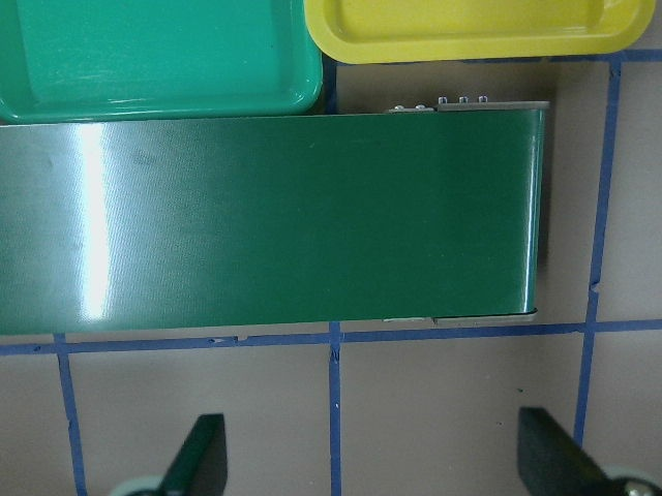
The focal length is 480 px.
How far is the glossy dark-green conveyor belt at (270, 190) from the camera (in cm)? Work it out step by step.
True size ≈ 14.6 cm
Edge pixels: (268, 118), (275, 321)
Apparent size = √((275 - 268)² + (321 - 118)²) = 203 px
Depth = focal length × true size / apparent size = 480 × 14.6 / 203 = 34.5 cm
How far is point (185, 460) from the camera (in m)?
0.117
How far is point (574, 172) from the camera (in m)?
0.413
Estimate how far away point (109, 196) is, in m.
0.335
